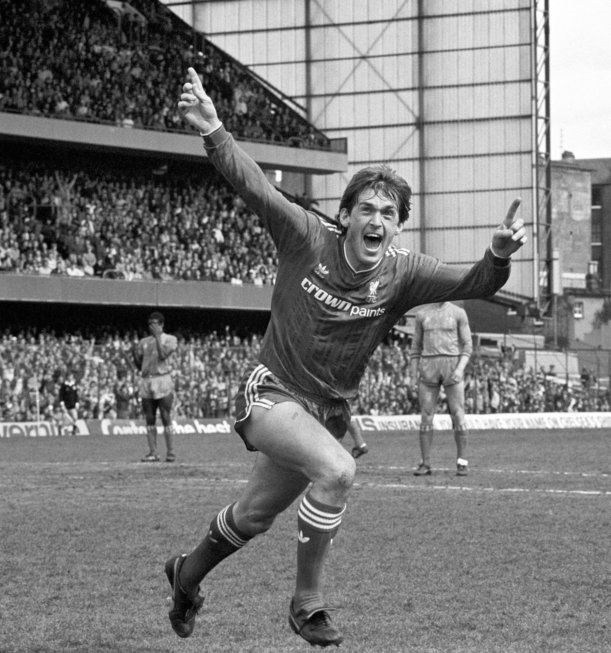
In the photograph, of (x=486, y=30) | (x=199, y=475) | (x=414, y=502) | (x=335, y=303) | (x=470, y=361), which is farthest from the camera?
(x=486, y=30)

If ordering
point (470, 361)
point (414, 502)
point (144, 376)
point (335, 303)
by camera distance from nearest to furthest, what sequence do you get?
point (335, 303)
point (414, 502)
point (144, 376)
point (470, 361)

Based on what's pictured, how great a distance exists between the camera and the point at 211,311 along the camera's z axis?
141 feet

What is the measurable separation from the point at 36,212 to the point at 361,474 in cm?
2416

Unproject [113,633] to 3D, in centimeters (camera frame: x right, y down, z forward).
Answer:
(-92, 146, 572)

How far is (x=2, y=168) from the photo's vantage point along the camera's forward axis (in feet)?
124

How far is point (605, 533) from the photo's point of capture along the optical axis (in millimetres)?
8828

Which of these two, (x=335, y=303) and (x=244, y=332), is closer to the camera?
(x=335, y=303)

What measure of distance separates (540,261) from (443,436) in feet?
87.8

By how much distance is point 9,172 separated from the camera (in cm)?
3806

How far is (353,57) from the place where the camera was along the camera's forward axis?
55000 mm

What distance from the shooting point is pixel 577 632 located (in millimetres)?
5590

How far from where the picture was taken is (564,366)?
162ft

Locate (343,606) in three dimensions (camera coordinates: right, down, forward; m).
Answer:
(0.20, 1.47, 6.31)

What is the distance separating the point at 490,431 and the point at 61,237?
14.5 metres

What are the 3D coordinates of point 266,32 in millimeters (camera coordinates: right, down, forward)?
(-1830, -13703, 56031)

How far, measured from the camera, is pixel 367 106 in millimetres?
54906

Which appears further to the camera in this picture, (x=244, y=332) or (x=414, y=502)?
(x=244, y=332)

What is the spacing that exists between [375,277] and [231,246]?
36.3 metres

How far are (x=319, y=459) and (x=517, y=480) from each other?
29.6 feet

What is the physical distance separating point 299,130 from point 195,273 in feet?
35.2

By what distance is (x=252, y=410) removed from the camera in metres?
5.64

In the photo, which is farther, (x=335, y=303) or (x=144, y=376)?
(x=144, y=376)
